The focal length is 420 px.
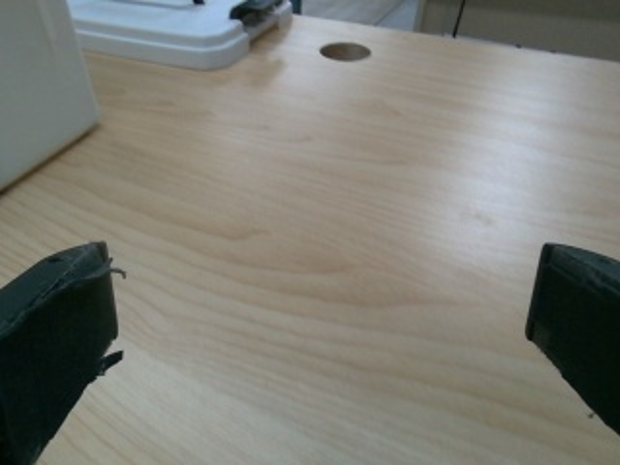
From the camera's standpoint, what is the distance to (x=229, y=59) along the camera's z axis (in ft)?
1.226

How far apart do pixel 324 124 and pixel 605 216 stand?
17.9 centimetres

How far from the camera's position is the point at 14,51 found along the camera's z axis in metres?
0.215

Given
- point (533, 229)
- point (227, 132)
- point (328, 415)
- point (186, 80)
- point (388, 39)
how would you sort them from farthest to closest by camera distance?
point (388, 39) → point (186, 80) → point (227, 132) → point (533, 229) → point (328, 415)

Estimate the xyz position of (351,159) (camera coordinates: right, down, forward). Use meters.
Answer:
(0.026, -0.047, 0.273)

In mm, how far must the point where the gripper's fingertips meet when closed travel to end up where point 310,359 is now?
72

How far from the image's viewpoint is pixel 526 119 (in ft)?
1.051

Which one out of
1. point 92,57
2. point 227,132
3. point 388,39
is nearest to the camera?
point 227,132

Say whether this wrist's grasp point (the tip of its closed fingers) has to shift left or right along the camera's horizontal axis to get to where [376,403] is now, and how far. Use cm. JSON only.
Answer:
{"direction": "right", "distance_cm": 2.2}

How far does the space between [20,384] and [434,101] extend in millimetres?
335

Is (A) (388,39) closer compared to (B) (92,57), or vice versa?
(B) (92,57)

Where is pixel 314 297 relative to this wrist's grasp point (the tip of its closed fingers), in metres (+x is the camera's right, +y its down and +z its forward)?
(0.000, 0.023, 0.079)

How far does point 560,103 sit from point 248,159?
252 millimetres

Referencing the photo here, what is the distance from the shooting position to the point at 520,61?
402 mm

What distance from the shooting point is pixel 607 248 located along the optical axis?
22.2 cm

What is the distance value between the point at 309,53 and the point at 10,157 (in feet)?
0.899

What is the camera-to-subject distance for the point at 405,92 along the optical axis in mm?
348

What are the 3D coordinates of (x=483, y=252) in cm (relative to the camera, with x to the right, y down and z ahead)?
(8.7, 1.0, 21.6)

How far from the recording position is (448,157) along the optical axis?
27.9cm

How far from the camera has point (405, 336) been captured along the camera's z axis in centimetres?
17.9

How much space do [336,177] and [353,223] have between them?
4.3 centimetres

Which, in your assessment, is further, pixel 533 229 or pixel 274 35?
pixel 274 35

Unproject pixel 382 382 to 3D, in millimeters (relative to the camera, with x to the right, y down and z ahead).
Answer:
(28, 58, 163)

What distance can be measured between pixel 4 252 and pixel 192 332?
0.113m

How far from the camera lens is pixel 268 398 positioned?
0.157 metres

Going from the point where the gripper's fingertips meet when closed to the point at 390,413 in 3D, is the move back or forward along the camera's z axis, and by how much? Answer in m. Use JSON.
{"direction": "forward", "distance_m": 0.042}

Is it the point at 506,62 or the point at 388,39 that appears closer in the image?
the point at 506,62
